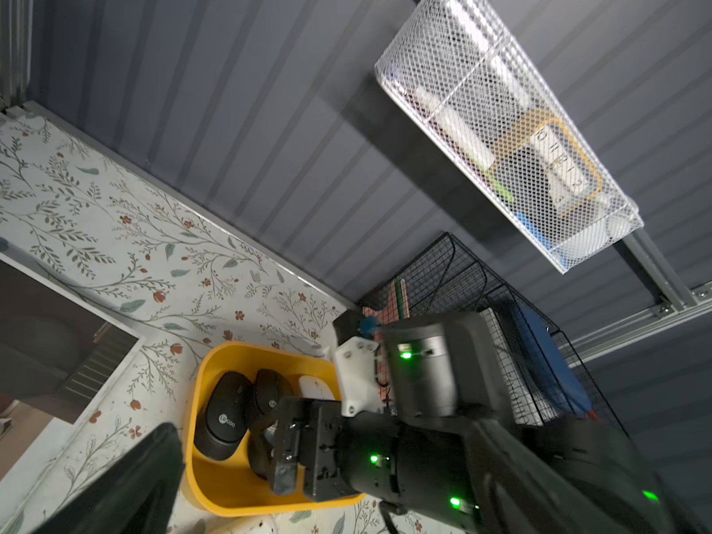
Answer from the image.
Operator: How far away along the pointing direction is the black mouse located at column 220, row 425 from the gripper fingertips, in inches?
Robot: 6.5 inches
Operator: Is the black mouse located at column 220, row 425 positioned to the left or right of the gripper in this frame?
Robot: left
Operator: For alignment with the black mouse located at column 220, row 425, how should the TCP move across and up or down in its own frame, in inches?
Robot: 4.5 inches left, 8.5 inches down
